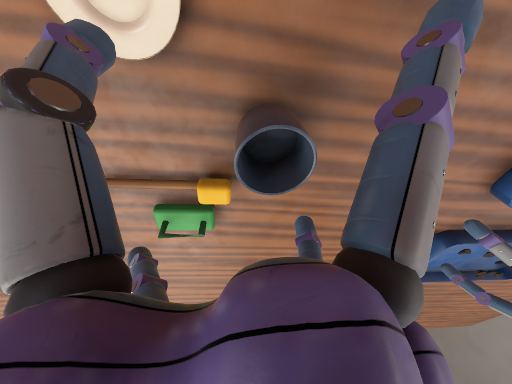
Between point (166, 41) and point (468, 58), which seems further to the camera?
point (468, 58)

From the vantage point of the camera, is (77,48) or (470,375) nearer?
(77,48)

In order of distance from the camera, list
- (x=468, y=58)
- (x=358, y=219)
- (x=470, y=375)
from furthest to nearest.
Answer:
(x=470, y=375)
(x=468, y=58)
(x=358, y=219)

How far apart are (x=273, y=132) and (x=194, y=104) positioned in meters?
0.113

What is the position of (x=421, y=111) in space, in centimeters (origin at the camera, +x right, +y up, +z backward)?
(5.6, 2.7, -6.6)

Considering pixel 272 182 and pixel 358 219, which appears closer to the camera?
pixel 358 219

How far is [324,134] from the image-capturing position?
0.979 feet

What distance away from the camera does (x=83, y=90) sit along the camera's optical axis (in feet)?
0.246

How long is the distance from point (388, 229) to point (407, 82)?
0.207ft

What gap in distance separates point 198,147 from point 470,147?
45.5 cm

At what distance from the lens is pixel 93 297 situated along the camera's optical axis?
0.134 feet

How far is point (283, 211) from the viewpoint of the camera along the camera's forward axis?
0.410 metres

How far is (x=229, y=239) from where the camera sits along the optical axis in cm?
46.4

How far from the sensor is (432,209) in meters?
0.055

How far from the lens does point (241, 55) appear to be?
225 millimetres

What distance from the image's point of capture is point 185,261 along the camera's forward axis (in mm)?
516

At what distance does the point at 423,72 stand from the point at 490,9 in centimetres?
28.1

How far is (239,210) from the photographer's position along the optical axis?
1.308 ft

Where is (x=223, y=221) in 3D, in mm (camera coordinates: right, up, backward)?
(-69, -63, -418)

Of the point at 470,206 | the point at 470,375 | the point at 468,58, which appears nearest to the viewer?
the point at 468,58

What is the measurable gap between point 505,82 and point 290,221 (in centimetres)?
37.8

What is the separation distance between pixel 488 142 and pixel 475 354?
4.438m

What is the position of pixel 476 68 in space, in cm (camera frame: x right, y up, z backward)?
(28.3, 15.9, -25.1)
